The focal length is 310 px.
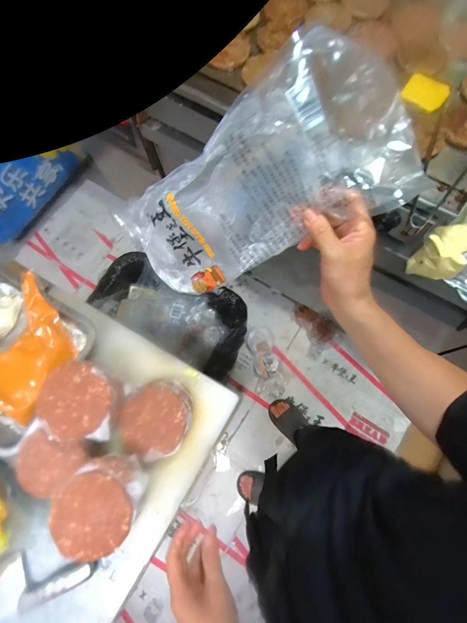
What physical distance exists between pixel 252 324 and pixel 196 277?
3.465ft

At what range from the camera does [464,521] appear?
0.252 m

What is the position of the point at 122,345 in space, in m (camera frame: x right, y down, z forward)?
(-0.210, 0.064, 0.592)

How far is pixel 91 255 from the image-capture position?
4.848 ft

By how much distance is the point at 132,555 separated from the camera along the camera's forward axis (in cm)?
51.2

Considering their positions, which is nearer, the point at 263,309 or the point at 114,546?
the point at 114,546

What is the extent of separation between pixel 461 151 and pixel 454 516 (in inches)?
22.98

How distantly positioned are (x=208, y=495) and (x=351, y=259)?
1173mm

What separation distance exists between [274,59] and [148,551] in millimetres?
690

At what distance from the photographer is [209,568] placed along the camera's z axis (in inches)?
13.74

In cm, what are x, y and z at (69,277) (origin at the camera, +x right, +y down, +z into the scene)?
(-76.2, -15.6, 144.8)

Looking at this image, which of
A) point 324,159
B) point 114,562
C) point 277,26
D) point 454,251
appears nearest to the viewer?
point 324,159

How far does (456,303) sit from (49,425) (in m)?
0.849

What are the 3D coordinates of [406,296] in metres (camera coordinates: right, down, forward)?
(0.466, -0.041, 0.838)

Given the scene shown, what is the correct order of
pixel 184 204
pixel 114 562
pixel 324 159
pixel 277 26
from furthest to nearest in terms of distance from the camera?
1. pixel 277 26
2. pixel 114 562
3. pixel 184 204
4. pixel 324 159

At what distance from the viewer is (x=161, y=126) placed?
775mm

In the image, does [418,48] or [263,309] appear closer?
[418,48]

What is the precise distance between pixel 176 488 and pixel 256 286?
1.020 m

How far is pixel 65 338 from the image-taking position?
58.8cm

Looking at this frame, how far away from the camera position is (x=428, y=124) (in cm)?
57.1

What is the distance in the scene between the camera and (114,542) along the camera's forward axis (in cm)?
41.0

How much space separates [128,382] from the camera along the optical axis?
1.793 feet

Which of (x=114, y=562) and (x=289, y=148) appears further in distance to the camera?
(x=114, y=562)
